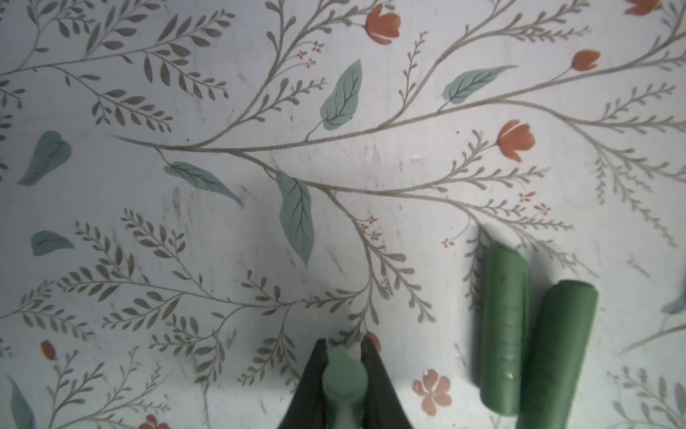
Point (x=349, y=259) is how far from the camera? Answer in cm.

10.5

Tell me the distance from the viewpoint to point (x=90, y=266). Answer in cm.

11.5

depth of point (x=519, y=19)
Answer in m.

0.102

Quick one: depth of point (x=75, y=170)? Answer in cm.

11.7

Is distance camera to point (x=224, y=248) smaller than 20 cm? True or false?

true

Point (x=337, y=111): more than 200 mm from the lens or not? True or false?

false

